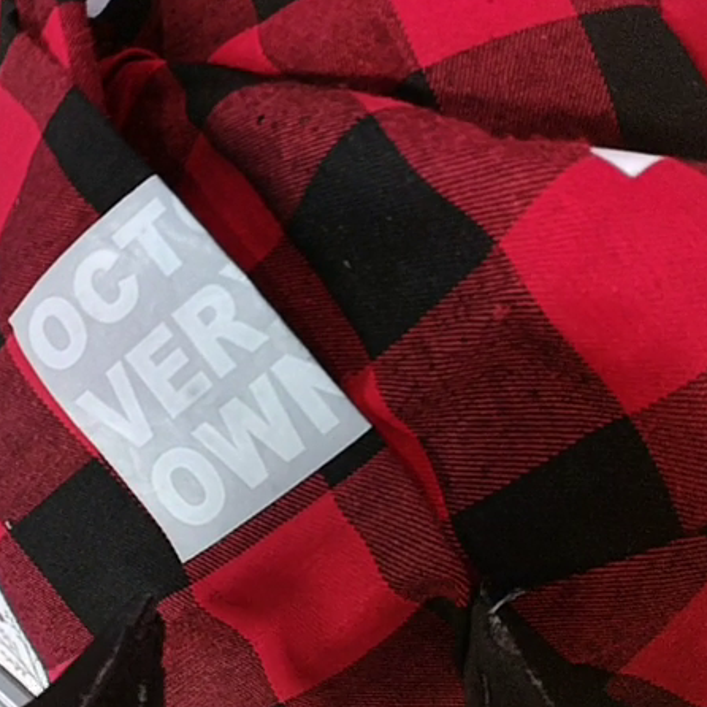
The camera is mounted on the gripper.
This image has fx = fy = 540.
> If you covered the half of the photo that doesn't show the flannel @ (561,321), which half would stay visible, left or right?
right
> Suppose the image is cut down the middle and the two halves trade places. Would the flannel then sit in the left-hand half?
yes
